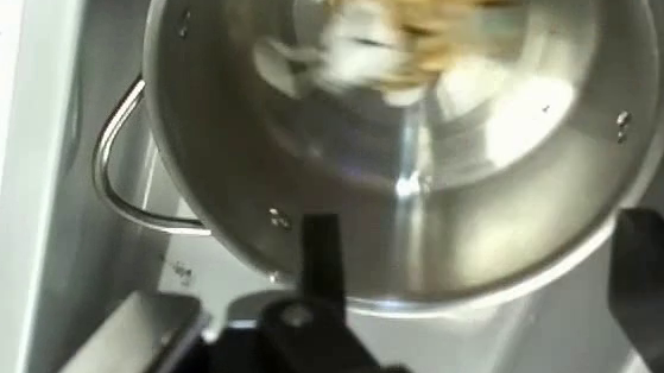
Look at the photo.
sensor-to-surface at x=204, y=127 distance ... 24.2 centimetres
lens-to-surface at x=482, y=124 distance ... 25.0 centimetres
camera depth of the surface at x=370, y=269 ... 25.0 centimetres
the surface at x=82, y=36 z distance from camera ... 21.4 centimetres
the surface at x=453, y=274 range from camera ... 24.0 centimetres
